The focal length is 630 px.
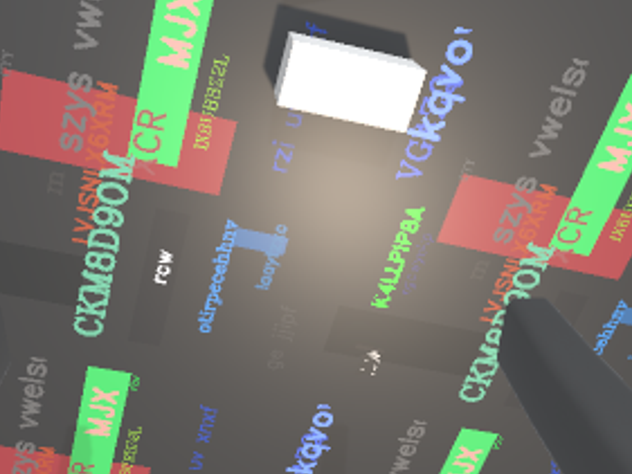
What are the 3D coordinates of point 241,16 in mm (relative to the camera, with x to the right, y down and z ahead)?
(-28, -84, 232)

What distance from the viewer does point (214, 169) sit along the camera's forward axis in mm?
260

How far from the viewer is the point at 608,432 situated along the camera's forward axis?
10.6 cm

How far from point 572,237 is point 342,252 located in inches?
4.12

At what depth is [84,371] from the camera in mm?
300

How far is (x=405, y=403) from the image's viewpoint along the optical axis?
0.332 m

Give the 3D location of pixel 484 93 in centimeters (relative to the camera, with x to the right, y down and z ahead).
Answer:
(6.8, -5.9, 25.9)

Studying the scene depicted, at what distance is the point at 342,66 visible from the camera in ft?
0.735

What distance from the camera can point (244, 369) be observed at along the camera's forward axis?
0.310 metres

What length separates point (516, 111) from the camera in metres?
0.264

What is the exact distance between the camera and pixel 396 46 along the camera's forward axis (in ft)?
0.803

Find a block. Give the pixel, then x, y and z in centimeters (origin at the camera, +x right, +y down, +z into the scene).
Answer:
(347, 81), at (1.1, -5.7, 22.7)
